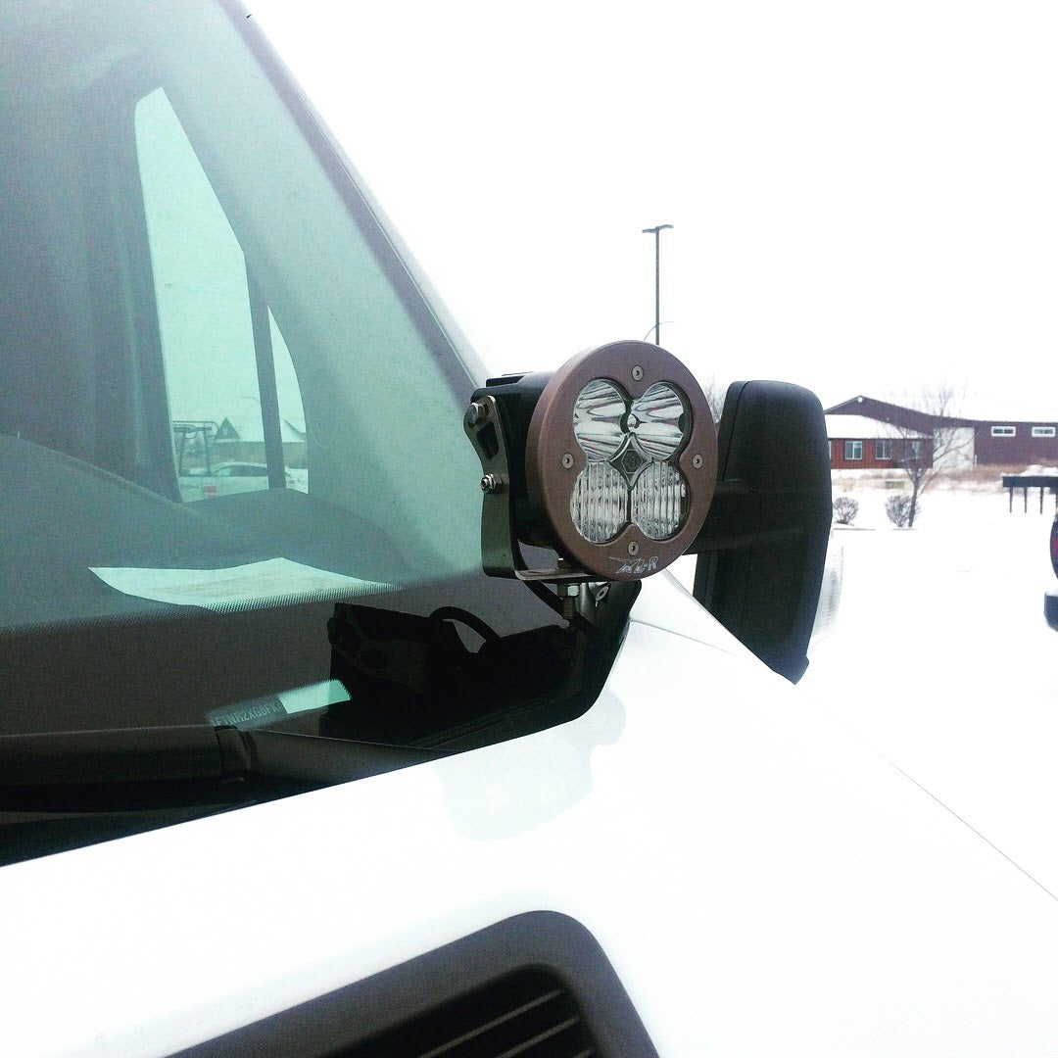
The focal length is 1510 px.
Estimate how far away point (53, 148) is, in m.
0.878
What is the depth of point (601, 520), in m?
0.756
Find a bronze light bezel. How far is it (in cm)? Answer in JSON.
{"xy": [565, 468], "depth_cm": 73.3}
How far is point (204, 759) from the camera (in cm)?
71.7
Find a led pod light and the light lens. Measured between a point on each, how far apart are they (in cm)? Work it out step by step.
Led pod light: pixel (596, 464), depth ≈ 75.0 cm
Light lens: pixel (629, 461), depth ≈ 76.0 cm
Gap in the image plane ≈ 1.7 cm
Depth gap = 76.0 − 75.0 = 1.0 cm
Distance = √(gap in the image plane² + depth gap²) = √(1.7² + 1.0²) = 2.0 cm
